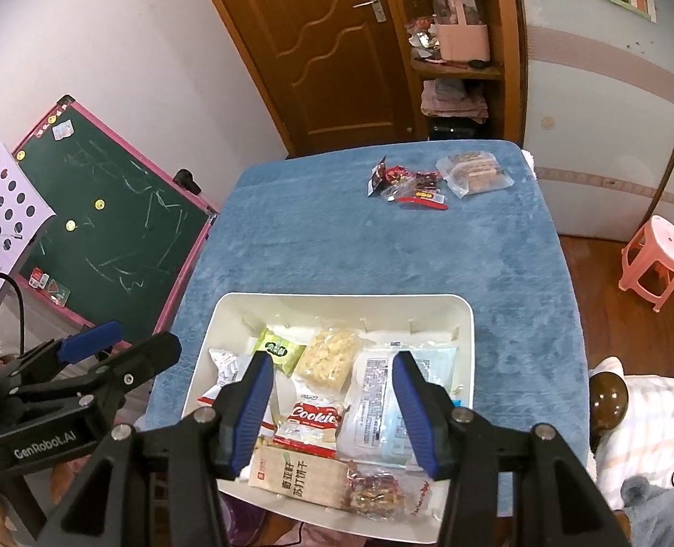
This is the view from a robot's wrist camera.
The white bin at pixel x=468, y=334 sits 269 mm from the camera.
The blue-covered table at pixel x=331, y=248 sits 476 mm from the camera.
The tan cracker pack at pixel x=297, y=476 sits 261 mm from the camera.
